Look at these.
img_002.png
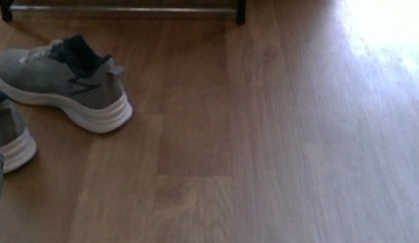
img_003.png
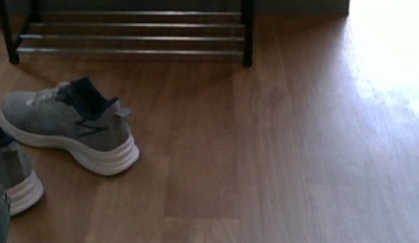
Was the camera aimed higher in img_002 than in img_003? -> No.
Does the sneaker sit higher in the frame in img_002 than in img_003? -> Yes.
